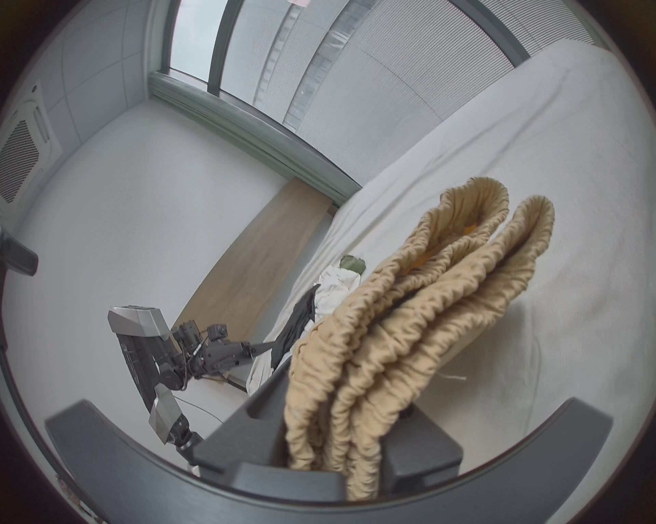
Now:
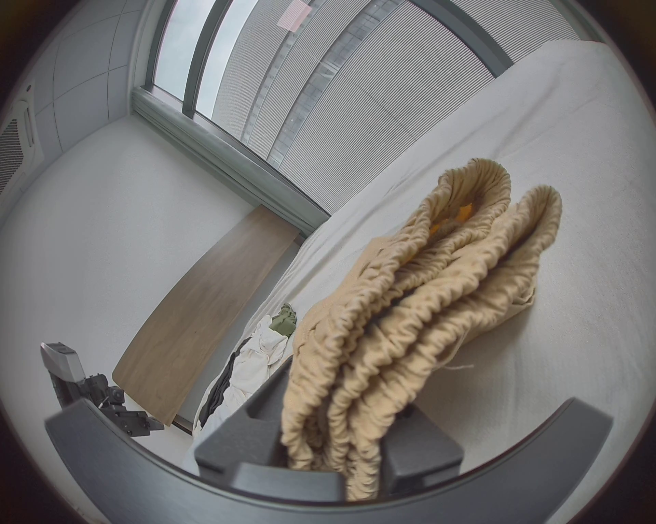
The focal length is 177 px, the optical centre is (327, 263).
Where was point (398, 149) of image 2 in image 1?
[426, 126]
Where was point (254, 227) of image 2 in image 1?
[291, 197]
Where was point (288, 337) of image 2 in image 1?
[361, 275]
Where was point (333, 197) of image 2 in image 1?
[362, 167]
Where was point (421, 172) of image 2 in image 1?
[456, 151]
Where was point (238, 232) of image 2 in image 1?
[277, 203]
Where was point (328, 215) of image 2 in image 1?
[359, 186]
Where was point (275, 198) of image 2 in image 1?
[310, 170]
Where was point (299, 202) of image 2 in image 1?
[333, 174]
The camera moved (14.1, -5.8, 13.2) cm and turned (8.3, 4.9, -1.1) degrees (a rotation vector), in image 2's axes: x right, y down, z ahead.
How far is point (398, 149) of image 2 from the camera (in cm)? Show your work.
In image 1: (426, 126)
Lens distortion: too large to triangulate
Depth ≈ 80.4 cm
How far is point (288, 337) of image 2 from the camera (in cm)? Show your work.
In image 1: (361, 275)
Lens distortion: small
Corrected for the turn = (361, 275) rotated by (-8.3, -4.9, 1.1) degrees = (346, 301)
Shift in x = 346 − 288 = 58 px
Pixels from centre = 346 − 327 = 19 px
Depth = (focal length × move right − pixels from centre × move ahead) ÷ shift = (177 × 14.1 − 19 × 13.2) ÷ 58 = (2495.7 − 250.8) ÷ 58 = 2244.9 ÷ 58 = 38.7 cm
